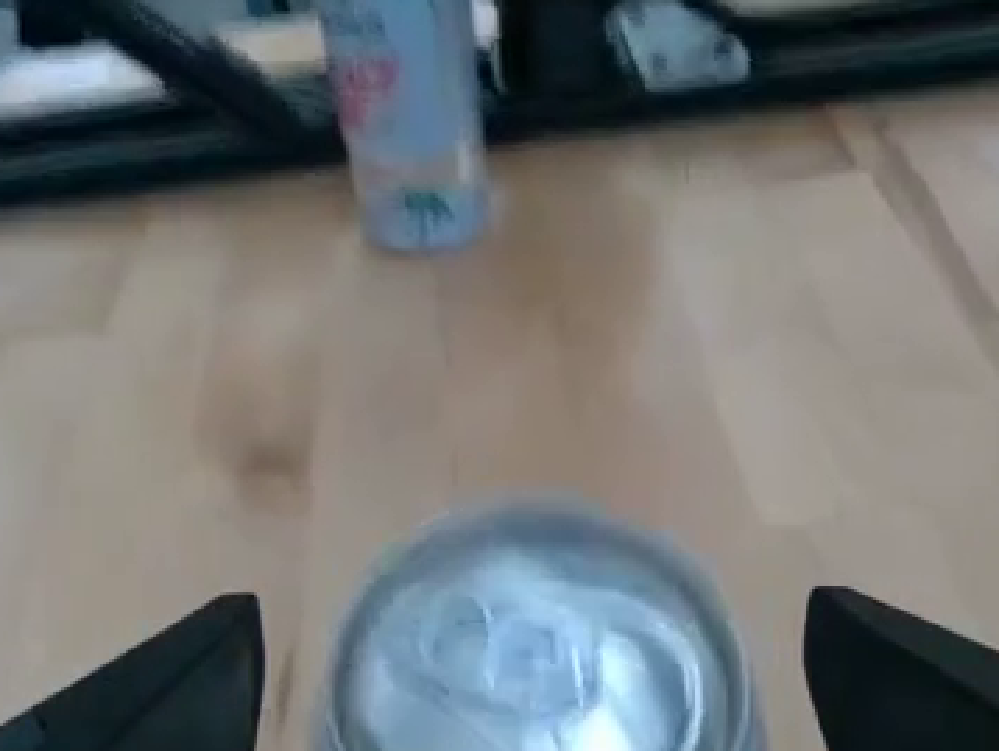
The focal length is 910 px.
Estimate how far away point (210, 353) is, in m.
0.365
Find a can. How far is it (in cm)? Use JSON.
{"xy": [403, 54], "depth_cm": 32.3}
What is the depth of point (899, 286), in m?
0.343
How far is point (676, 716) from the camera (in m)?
0.112
